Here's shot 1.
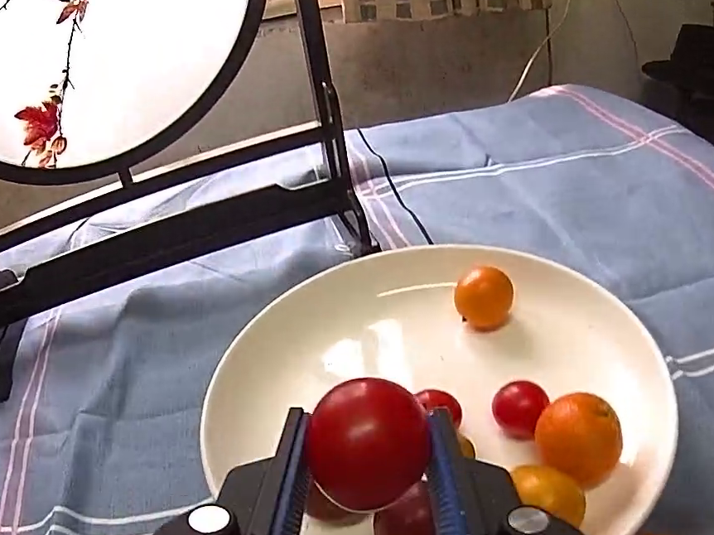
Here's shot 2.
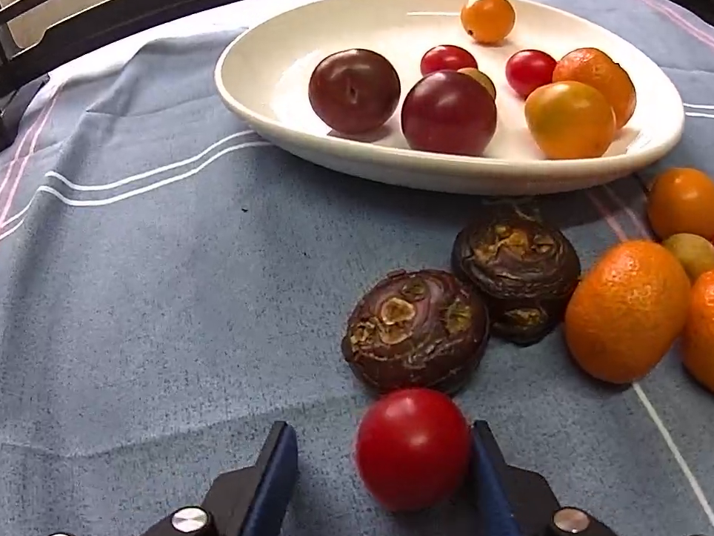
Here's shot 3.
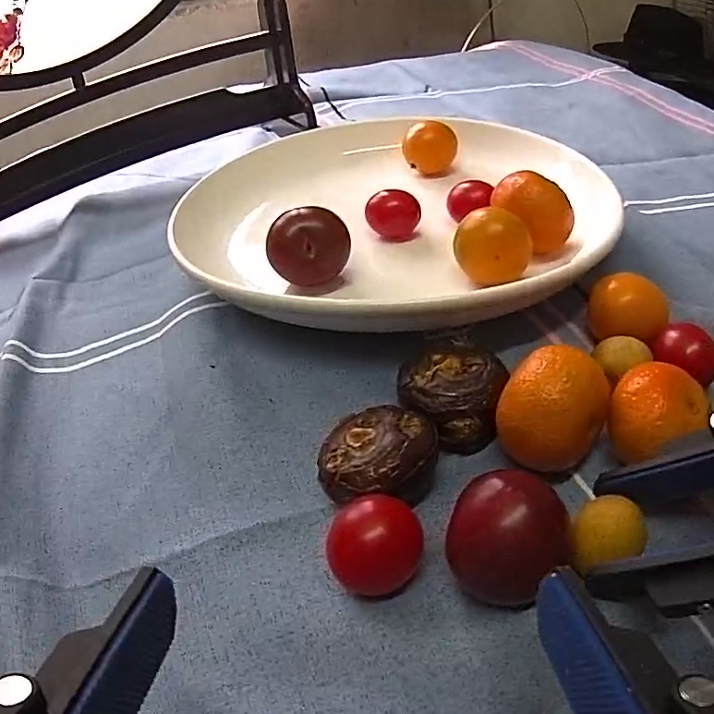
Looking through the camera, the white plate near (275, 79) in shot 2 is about 23.1 cm away.
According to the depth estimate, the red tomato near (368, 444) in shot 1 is 10.3 cm from the camera.
